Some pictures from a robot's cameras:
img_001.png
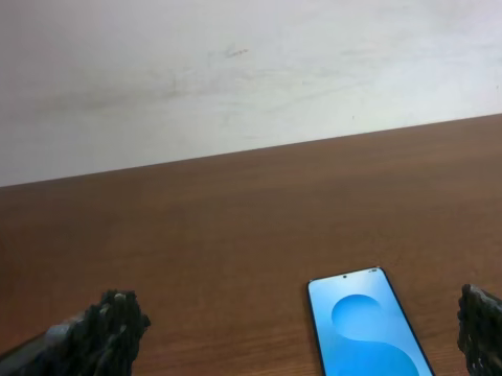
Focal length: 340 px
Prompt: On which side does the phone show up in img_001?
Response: Right.

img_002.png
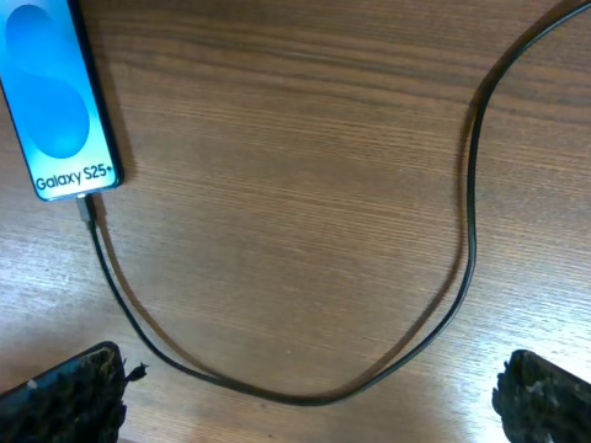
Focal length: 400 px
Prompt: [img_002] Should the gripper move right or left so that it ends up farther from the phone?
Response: Right.

